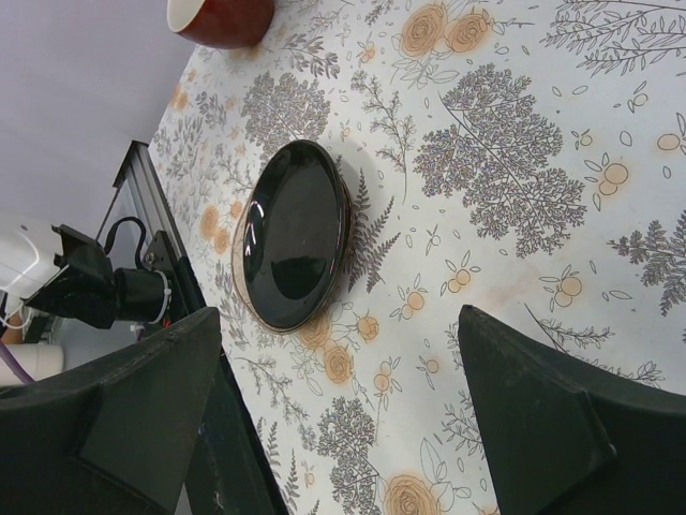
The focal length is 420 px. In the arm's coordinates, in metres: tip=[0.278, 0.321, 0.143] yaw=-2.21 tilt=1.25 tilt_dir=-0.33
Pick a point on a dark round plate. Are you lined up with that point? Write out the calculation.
Dark round plate: pixel (298, 206)
Going straight down, the gripper lands at: (492, 337)
Gap right in the image ≈ -0.146 m
Gap up in the image ≈ 0.114 m
Image right, in the arm's axes = (cos(yaw), sin(yaw)) = (cos(-2.21), sin(-2.21)) = (-0.597, -0.803)
Image up, in the arm's axes = (-sin(yaw), cos(yaw)) = (0.803, -0.597)
Move = gap right × image right + gap up × image up = -0.146 × (-0.597, -0.803) + 0.114 × (0.803, -0.597) = (0.179, 0.049) m
Goal = tip + move = (0.278, 0.321) + (0.179, 0.049) = (0.457, 0.370) m
Length of the move = √(0.179² + 0.049²) = 0.186 m
Lined up (within 0.02 m)? 0.186 ≥ 0.02, so no
